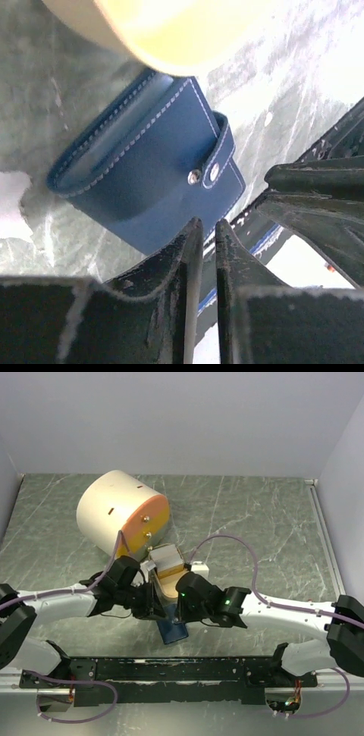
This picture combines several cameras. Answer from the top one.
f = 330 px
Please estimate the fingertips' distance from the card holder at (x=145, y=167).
~3.8 centimeters
